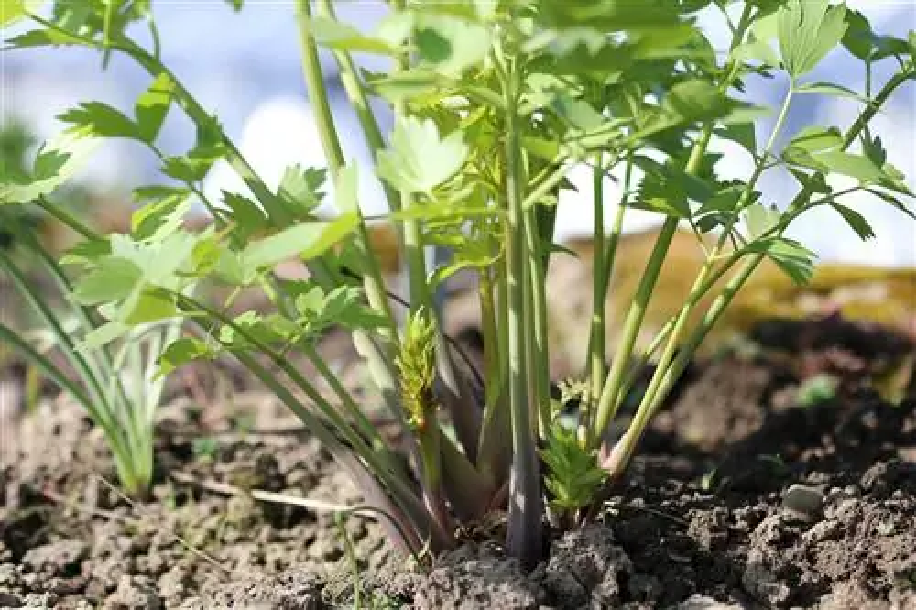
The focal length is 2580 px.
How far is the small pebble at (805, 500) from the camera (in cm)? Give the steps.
Edge pixels: (781, 502), (824, 502)
Real size ~ 3.1 cm
Apparent size = 824 - 781 = 43 px
Depth = focal length * real size / apparent size = 2580 * 3.1 / 43 = 186.0 cm
